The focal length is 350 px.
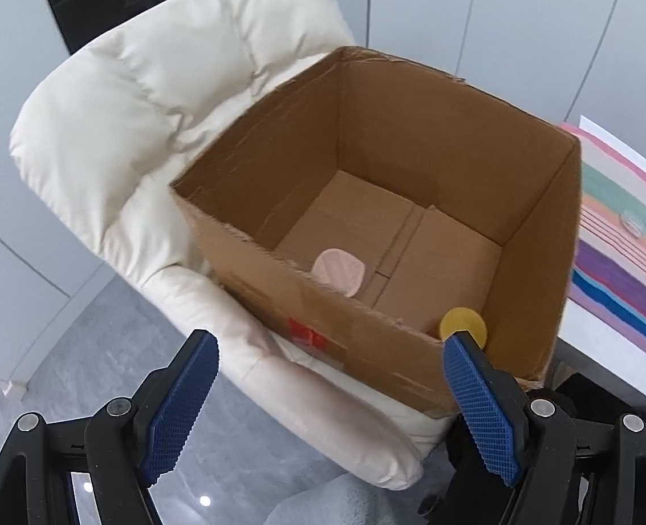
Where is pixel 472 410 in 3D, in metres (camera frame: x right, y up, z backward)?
(0.042, -0.042, -0.087)

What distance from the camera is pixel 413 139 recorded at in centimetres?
41.6

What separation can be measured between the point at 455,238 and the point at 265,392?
0.336 metres

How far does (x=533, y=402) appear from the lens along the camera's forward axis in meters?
0.072

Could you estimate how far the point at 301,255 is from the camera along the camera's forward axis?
1.524 feet

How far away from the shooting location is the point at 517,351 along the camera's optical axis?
23.9 cm

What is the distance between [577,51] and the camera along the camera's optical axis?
0.769 meters

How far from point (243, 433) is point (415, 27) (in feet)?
4.862

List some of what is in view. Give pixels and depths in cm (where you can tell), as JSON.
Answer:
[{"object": "cream padded chair", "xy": [149, 109], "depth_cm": 34.4}, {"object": "yellow round disc", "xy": [463, 323]}, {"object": "cardboard box", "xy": [537, 257], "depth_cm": 29.7}]

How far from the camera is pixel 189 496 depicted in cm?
65.7

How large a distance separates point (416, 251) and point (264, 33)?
37.5 centimetres

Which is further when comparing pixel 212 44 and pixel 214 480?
pixel 214 480

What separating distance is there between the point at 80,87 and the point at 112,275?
0.797 m

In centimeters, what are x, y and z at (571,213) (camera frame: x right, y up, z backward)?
(21.7, 4.0, -24.9)

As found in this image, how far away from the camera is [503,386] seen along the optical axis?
3.18 inches

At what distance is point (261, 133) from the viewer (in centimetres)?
33.2

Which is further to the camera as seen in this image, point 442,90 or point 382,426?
point 442,90

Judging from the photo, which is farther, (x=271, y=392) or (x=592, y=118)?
(x=592, y=118)
